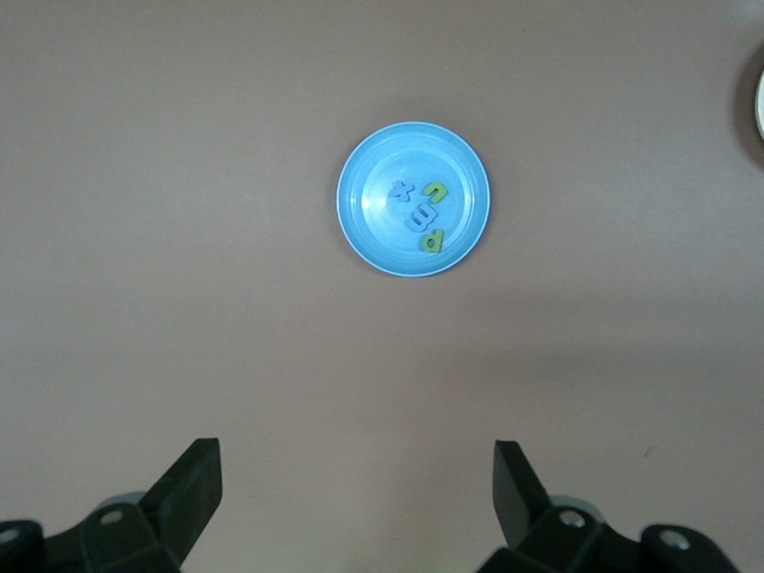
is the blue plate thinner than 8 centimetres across no
